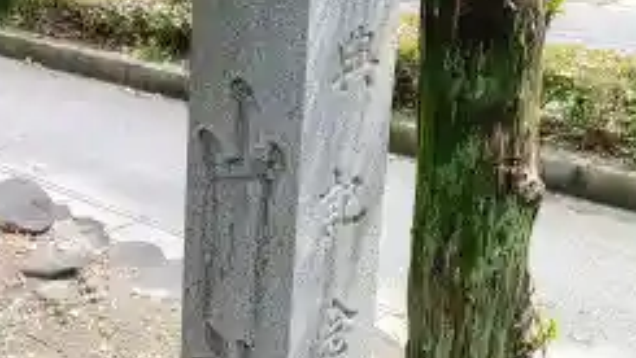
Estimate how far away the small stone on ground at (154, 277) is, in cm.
447.7
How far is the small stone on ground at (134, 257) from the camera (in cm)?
475.0
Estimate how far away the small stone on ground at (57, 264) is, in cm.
450.0
